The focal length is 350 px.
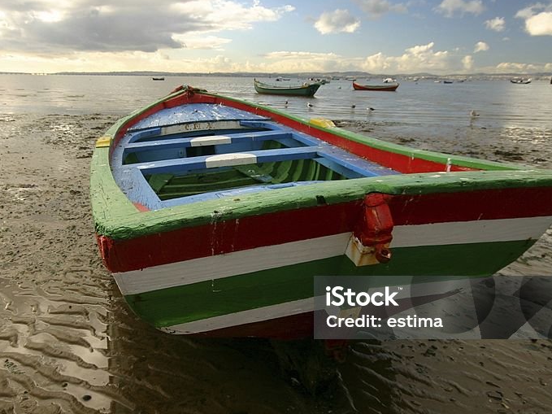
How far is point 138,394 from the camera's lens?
118 inches

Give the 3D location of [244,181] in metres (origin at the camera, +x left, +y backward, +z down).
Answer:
(0.56, -5.85, -0.42)

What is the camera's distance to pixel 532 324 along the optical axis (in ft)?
14.8

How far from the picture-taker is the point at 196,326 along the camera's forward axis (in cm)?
248

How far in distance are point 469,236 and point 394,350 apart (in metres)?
1.70

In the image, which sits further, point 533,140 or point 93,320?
point 533,140

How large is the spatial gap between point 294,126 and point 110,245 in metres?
5.48

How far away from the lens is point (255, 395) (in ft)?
10.1

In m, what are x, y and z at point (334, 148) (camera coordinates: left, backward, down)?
(-0.81, -5.25, -0.84)

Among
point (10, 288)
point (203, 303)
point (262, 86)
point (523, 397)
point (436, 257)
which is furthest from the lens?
point (262, 86)

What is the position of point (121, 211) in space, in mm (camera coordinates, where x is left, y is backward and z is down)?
(1051, -2267, 27)

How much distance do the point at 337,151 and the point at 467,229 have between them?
8.19ft

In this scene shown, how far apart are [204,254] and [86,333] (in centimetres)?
250

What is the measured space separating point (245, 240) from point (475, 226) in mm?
1759

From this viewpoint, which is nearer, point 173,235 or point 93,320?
point 173,235

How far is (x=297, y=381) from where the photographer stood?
3243 millimetres

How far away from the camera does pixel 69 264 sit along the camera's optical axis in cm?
497

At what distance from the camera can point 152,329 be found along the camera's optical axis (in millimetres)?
3819

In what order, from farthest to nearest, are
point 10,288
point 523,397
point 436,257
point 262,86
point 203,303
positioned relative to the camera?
point 262,86
point 10,288
point 523,397
point 436,257
point 203,303

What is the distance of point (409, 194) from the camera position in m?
2.41

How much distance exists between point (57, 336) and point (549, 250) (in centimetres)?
740

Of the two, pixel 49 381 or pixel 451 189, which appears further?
pixel 49 381

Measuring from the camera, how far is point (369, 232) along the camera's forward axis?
7.43 feet
